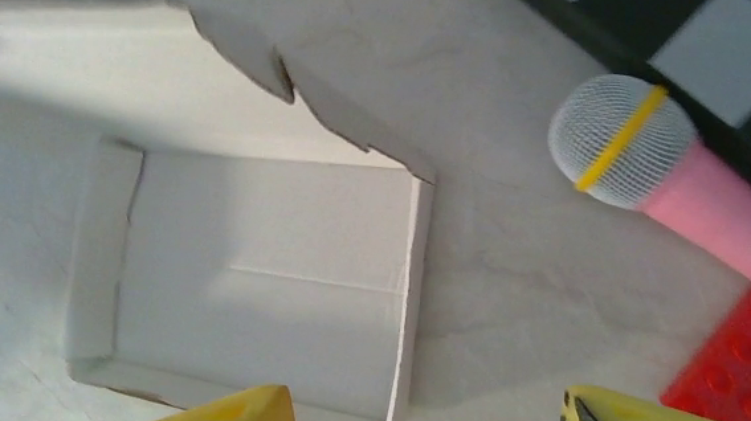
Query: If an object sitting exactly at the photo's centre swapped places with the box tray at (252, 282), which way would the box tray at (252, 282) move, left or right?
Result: Right.
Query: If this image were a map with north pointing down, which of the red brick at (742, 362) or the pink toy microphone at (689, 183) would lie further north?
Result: The red brick.
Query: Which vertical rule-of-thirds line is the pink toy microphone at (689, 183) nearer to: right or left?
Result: Right.
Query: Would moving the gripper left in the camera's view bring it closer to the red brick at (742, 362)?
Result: No.
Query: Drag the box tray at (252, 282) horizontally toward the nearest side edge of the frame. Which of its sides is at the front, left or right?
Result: Left.
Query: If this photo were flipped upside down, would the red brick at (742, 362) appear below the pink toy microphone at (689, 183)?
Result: No.
